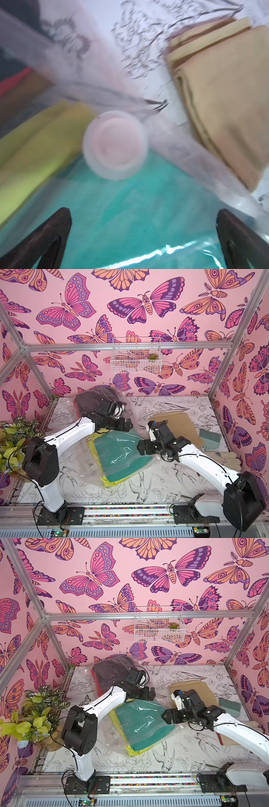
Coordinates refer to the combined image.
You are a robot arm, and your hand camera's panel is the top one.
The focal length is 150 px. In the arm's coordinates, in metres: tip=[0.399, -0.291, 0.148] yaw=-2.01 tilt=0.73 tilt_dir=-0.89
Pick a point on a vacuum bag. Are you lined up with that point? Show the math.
Vacuum bag: pixel (100, 76)
Spot straight below the gripper: (110, 185)
Gap right in the image ~ -0.024 m
Gap up in the image ~ 0.151 m
Image right, in the arm's axes = (cos(yaw), sin(yaw)) = (cos(-2.01), sin(-2.01)) = (-0.425, -0.905)
Image up, in the arm's axes = (-sin(yaw), cos(yaw)) = (0.905, -0.425)
Move = gap right * image right + gap up * image up = -0.024 * (-0.425, -0.905) + 0.151 * (0.905, -0.425) = (0.147, -0.042) m
Target = tip + move = (0.399, -0.291) + (0.147, -0.042) = (0.546, -0.333) m
Length of the move = sqrt(0.147**2 + (-0.042)**2) = 0.153 m
Lined up (within 0.02 m)? 0.153 >= 0.02, so no
